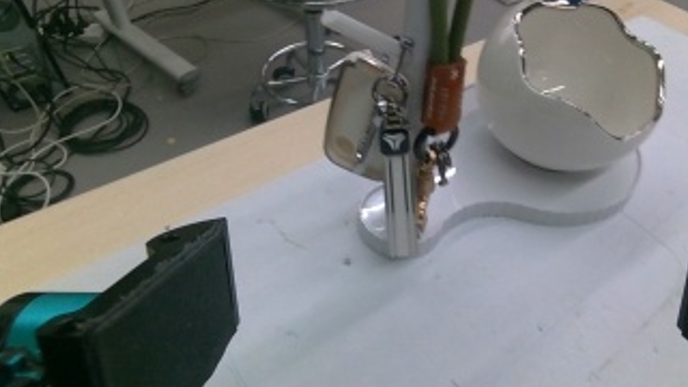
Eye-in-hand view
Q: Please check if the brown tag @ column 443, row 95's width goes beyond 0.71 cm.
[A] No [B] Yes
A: [B]
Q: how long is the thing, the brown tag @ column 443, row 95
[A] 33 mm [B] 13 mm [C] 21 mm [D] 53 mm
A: [A]
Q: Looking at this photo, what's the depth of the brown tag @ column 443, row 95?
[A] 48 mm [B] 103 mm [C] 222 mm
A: [C]
